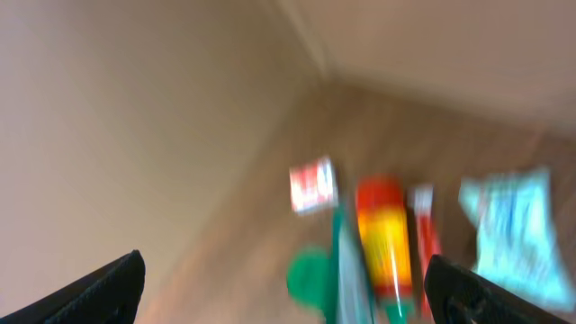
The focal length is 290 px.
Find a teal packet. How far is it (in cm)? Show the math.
Pixel: (505, 202)
Edge pixels: (478, 252), (554, 238)
Size in pixels = sqrt((554 - 478)^2 + (252 - 238)^2) = 77 px
True size: about 7.8 cm
Distance from the camera = focal length * true size / size in pixels = 290 * 7.8 / 77 = 29.4 cm
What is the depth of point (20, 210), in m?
0.38
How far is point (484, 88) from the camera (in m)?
0.38
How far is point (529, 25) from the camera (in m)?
0.28
